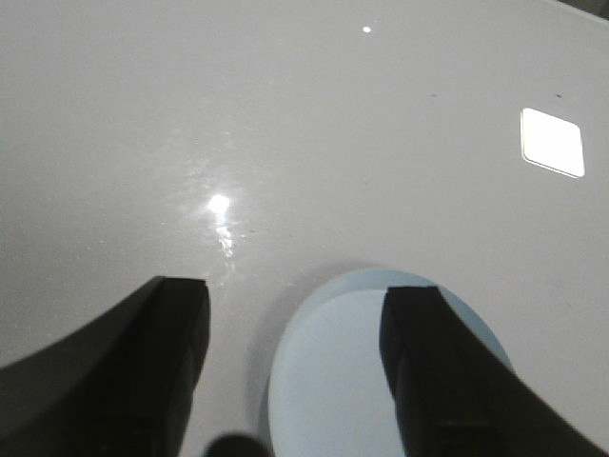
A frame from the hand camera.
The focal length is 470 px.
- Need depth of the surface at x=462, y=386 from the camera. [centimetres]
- 8.0 cm
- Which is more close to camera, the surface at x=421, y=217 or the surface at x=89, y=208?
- The surface at x=89, y=208
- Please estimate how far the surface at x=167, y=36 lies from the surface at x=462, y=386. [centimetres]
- 42.8 cm
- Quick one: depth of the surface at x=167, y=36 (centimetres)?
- 43.3 cm
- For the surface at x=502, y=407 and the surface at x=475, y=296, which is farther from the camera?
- The surface at x=475, y=296
